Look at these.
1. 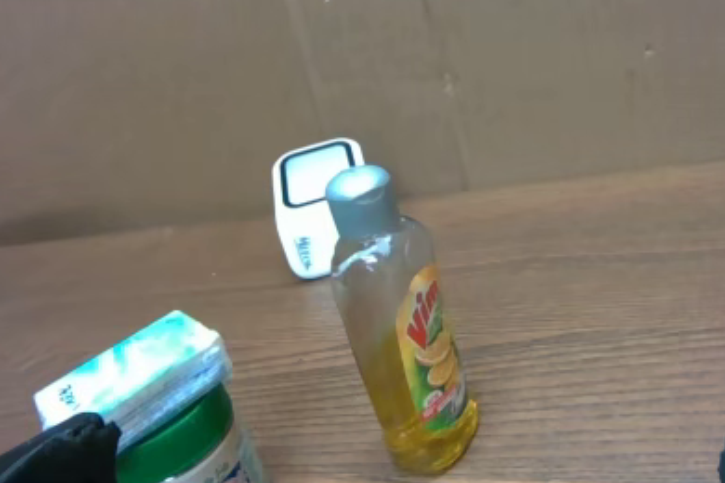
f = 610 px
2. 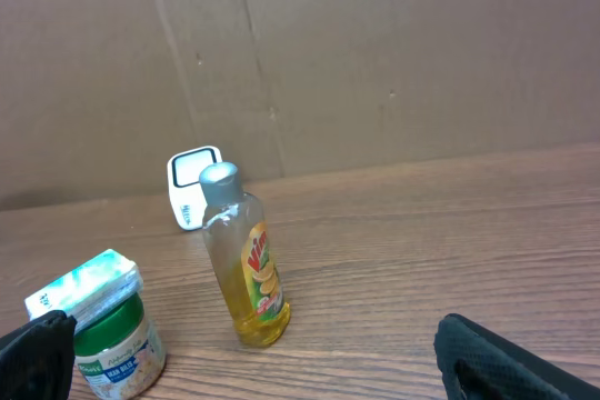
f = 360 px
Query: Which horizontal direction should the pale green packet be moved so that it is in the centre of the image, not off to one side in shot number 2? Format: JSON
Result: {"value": "right"}
